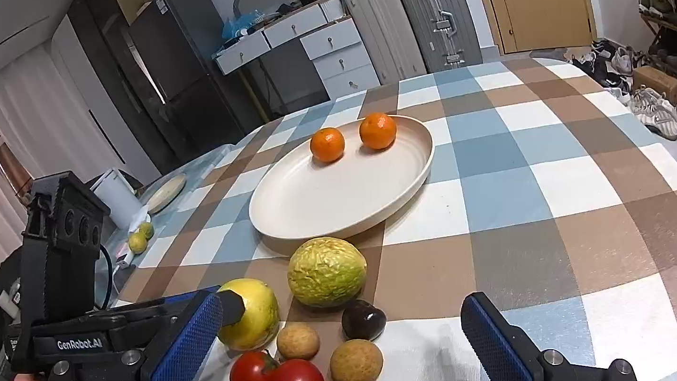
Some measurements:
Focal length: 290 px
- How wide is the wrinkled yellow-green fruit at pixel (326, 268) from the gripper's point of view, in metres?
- 0.048 meters
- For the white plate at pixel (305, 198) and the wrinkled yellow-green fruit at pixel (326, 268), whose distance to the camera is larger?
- The white plate
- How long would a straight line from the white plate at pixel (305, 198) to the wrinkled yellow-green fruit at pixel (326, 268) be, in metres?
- 0.151 meters
